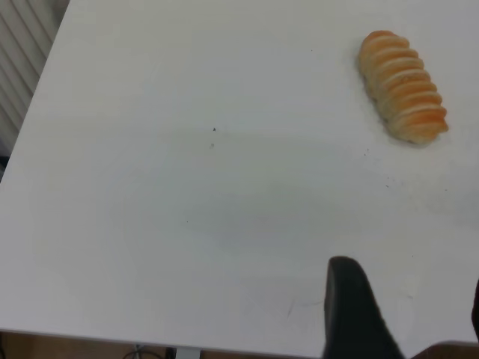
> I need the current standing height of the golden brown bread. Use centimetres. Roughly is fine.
4 centimeters
